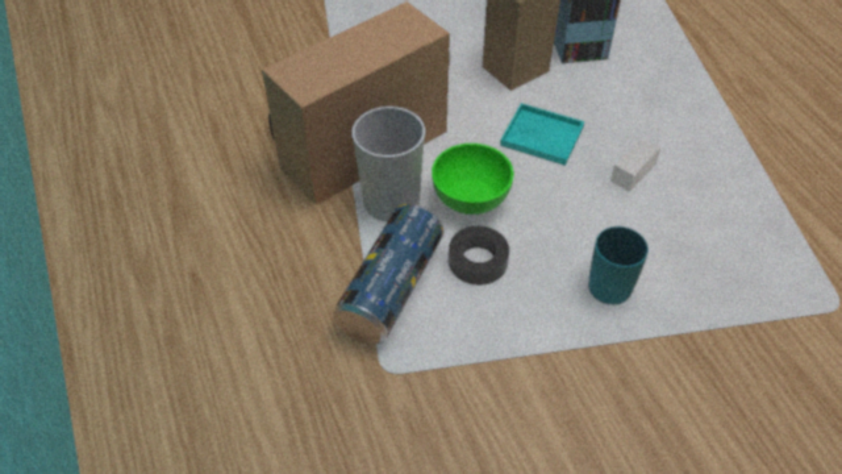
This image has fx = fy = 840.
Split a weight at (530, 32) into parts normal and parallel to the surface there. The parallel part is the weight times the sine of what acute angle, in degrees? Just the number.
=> 90
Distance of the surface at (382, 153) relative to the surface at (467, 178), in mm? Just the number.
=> 94
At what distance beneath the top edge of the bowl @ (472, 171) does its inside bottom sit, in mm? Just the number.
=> 35
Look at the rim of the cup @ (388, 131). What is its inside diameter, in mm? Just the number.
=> 64
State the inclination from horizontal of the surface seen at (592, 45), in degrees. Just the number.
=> 90
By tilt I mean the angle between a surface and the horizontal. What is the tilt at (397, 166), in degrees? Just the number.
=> 87
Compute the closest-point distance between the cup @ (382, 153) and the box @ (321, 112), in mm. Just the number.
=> 8
